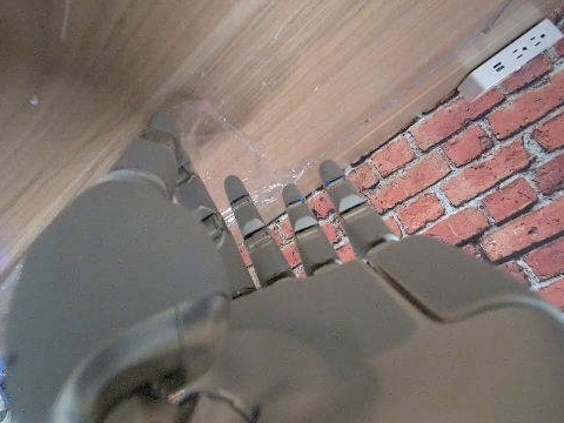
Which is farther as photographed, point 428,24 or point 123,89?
point 428,24

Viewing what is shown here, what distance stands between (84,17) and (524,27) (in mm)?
724

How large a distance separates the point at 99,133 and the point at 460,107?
0.766 m

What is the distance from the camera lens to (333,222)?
727 mm

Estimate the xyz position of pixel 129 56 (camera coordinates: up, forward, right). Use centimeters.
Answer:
(6.3, 10.9, -6.8)

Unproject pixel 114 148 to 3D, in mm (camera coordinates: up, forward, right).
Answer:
(35, 146, -102)

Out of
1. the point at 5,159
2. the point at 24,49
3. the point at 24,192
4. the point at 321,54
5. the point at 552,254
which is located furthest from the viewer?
the point at 552,254

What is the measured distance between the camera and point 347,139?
46.8 cm

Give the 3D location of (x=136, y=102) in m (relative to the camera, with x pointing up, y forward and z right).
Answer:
(0.053, 0.130, -0.077)

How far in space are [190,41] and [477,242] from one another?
0.736 metres

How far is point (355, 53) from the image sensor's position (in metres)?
0.237

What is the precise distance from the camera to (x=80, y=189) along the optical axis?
15.6 centimetres

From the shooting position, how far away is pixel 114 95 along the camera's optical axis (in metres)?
0.119

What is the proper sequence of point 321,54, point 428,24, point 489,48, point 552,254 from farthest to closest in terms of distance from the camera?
point 552,254, point 489,48, point 428,24, point 321,54

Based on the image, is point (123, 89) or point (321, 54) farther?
point (321, 54)

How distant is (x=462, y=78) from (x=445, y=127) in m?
0.100

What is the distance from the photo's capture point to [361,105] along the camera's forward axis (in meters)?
0.361

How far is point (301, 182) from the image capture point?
1.805 feet

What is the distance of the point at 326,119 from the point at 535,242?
23.58 inches

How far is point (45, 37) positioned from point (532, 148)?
2.741 ft

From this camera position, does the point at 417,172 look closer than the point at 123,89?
No

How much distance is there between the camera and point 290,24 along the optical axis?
15.7 cm

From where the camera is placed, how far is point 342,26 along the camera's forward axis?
0.192m
